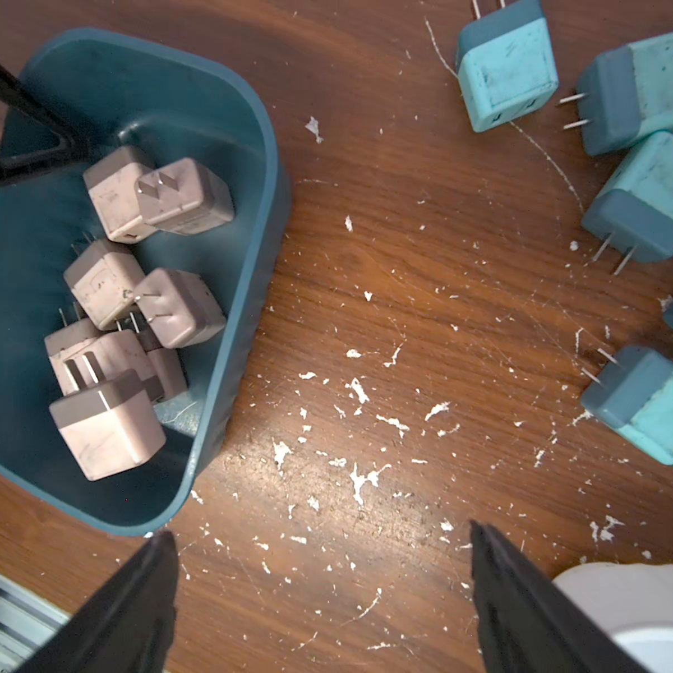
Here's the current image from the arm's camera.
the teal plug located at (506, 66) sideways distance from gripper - Right by 0.098m.
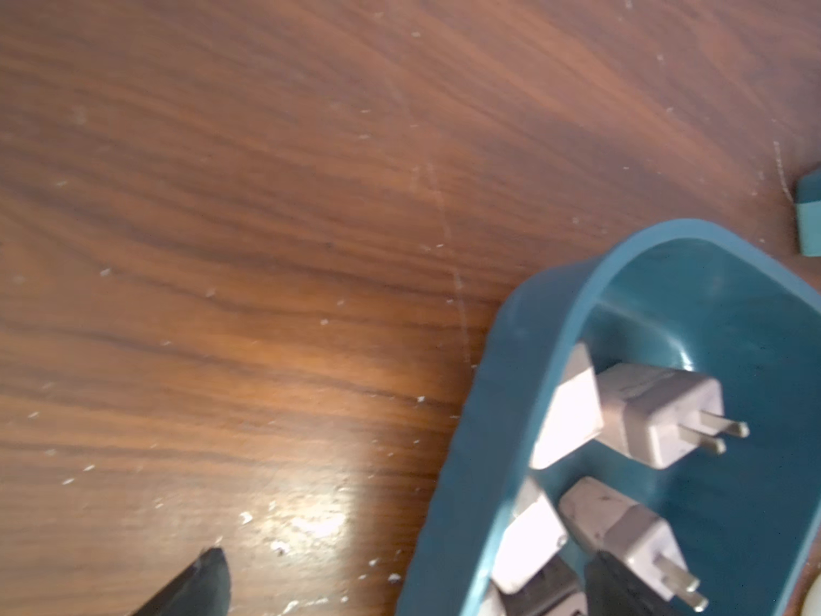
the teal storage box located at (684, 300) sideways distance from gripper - Right by 0.130m.
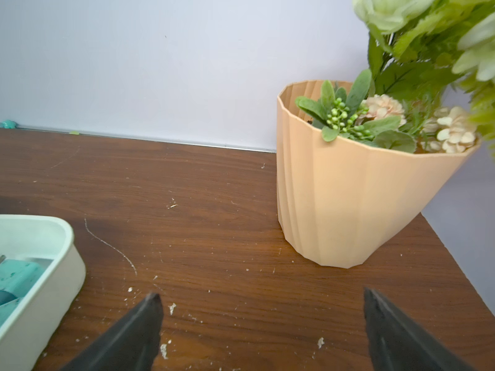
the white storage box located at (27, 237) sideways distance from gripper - Left by 0.276m.
